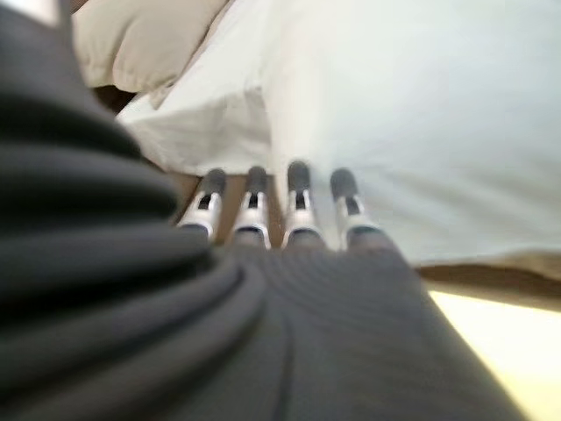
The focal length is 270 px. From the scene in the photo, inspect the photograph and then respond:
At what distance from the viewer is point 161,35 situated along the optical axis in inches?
18.57

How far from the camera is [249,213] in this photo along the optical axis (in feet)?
0.359

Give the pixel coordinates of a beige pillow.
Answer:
(149,39)

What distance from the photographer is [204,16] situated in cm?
49.1

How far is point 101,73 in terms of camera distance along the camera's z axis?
531mm

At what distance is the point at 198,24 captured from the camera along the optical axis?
483mm
